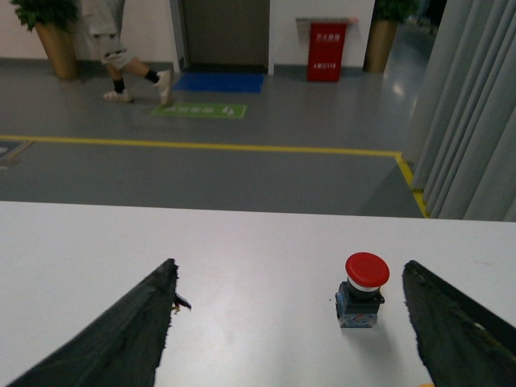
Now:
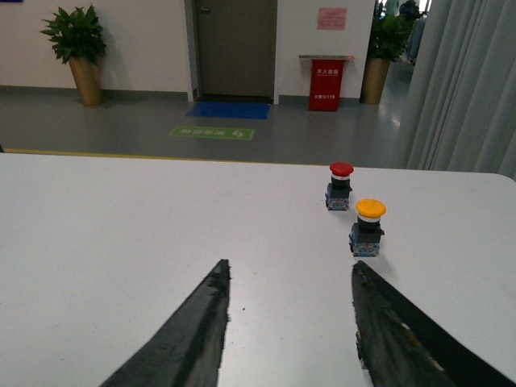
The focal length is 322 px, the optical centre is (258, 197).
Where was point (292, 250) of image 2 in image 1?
out of view
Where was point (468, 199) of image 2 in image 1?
out of view
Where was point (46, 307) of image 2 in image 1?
out of view
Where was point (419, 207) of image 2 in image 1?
hidden
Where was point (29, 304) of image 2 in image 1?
out of view
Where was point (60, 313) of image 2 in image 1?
out of view
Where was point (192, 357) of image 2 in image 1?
on the gripper
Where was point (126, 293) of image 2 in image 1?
out of view
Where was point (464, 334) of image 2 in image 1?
out of view
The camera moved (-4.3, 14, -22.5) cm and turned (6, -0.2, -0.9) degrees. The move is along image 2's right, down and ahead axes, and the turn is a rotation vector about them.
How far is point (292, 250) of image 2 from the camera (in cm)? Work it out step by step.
Match in image 1: out of view, so can't triangulate
Depth by eye ≈ 44.8 cm
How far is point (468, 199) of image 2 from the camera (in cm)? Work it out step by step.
Match in image 1: out of view, so can't triangulate
Depth by eye ≈ 57.1 cm
